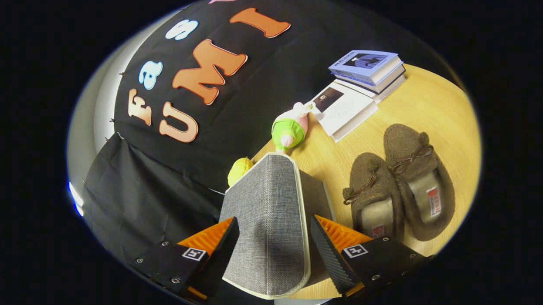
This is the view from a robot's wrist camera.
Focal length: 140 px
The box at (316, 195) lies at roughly 24 cm from the camera.
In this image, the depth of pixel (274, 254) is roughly 11 cm.
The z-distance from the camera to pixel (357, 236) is 8 cm.
